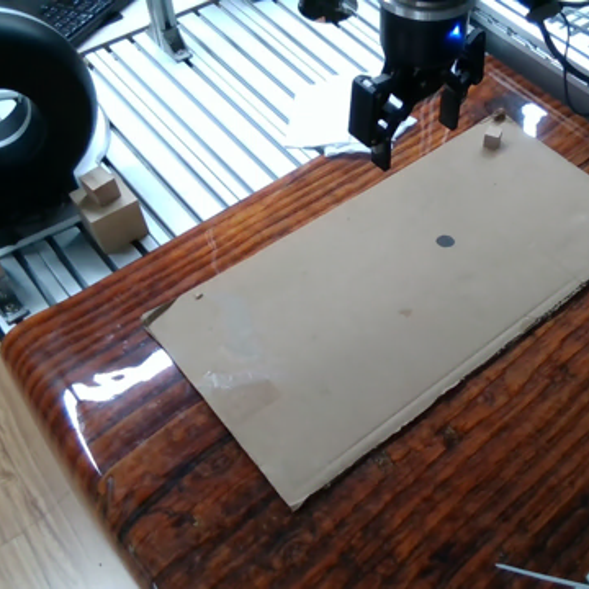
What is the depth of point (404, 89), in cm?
66.3
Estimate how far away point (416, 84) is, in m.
0.661
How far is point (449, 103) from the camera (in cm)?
74.3
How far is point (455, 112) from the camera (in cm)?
74.2
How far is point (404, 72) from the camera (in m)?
0.650
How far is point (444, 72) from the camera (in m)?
0.673
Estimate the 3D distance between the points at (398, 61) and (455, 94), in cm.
10.5
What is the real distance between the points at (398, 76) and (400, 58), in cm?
1.8
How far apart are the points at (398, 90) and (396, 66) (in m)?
0.025
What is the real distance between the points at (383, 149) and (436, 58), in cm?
10.7
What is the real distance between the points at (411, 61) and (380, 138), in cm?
8.0
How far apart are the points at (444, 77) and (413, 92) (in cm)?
3.6
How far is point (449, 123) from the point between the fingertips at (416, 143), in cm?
4.2
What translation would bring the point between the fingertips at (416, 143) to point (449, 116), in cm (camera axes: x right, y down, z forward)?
3.3, -2.8, 0.8
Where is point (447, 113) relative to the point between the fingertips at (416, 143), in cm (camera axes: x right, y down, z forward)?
3.1, -3.1, 0.7
